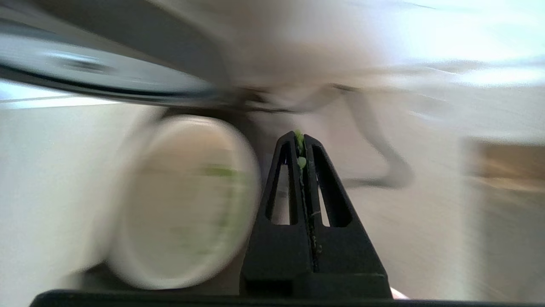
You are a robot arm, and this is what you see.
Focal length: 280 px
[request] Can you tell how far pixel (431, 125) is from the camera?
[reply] 448 mm
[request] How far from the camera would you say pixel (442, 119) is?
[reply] 443 mm
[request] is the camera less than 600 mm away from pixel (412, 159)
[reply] Yes
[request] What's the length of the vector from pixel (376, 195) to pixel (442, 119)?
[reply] 163 mm
